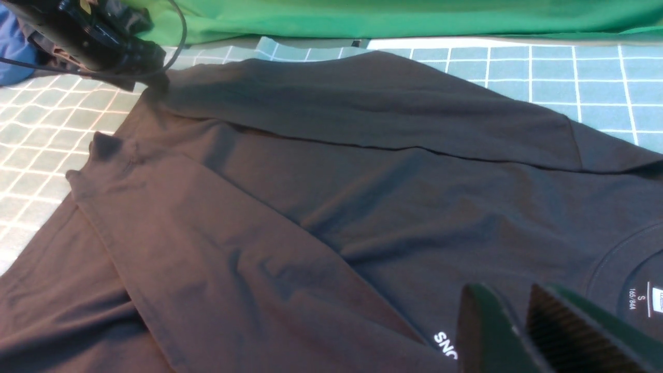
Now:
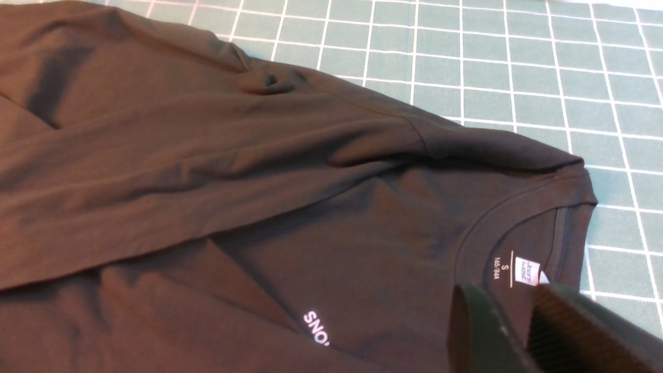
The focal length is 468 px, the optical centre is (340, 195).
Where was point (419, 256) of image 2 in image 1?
[548, 284]
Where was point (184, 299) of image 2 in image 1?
[327, 314]
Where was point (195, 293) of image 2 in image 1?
[336, 309]
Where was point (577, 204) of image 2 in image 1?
out of view
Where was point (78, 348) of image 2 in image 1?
[240, 352]
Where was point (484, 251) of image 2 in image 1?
[617, 281]
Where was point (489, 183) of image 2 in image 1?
[619, 216]
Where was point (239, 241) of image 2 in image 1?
[374, 267]
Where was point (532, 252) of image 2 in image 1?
out of view
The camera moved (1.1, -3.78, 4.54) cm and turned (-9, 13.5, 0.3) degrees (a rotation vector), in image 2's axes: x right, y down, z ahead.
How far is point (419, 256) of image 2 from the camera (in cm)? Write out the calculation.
Same point in image 1: (548, 284)
Lens distortion: small
Without the rotation = (548, 284) rotated by (9, -13.5, -0.3) degrees = (424, 205)
Parallax in y = 205 - 256 = -51 px
Pixels from centre = 205 - 195 = 10 px
Depth = (focal length * move down - pixels from centre * move ahead) / parallax = (468 * (-3.78) - 10 * 4.54) / (-51) = (-1769.04 - 45.4) / (-51) = -1814.44 / (-51) = 35.6 cm
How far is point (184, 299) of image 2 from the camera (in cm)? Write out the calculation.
Same point in image 1: (327, 314)
Lens distortion: small
Without the rotation = (327, 314) rotated by (9, -13.5, -0.3) degrees = (216, 241)
Parallax in y = 241 - 299 = -58 px
Pixels from centre = 241 - 195 = 46 px
Depth = (focal length * move down - pixels from centre * move ahead) / parallax = (468 * (-3.78) - 46 * 4.54) / (-58) = (-1769.04 - 208.84) / (-58) = -1977.88 / (-58) = 34.1 cm
